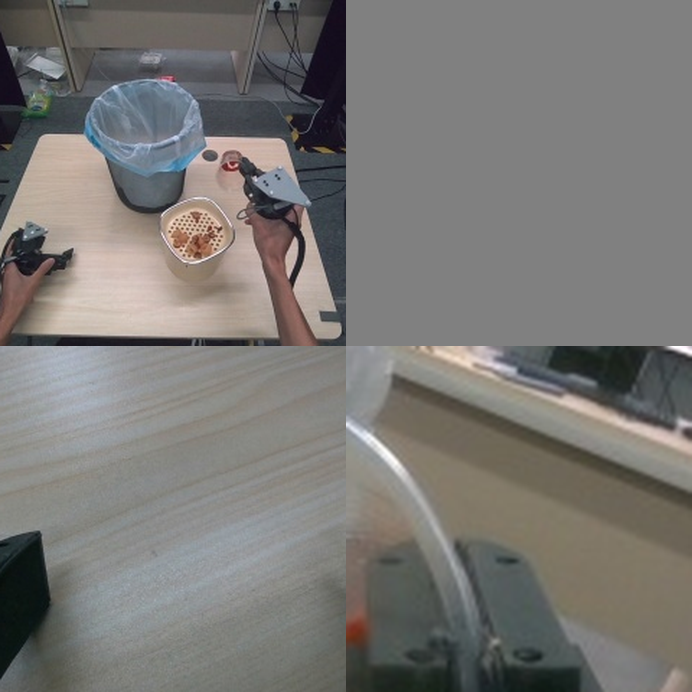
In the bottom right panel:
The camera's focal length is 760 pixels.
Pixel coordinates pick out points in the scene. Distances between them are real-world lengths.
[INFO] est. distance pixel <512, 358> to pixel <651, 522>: 0.5 metres
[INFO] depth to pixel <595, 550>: 1.6 metres
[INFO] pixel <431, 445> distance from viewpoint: 1.6 metres
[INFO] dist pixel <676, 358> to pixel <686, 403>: 0.2 metres
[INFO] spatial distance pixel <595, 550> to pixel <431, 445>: 0.4 metres
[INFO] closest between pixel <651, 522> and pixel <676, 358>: Pixel <651, 522>
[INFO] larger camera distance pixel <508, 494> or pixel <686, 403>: Pixel <686, 403>
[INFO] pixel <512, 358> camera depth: 1.8 metres
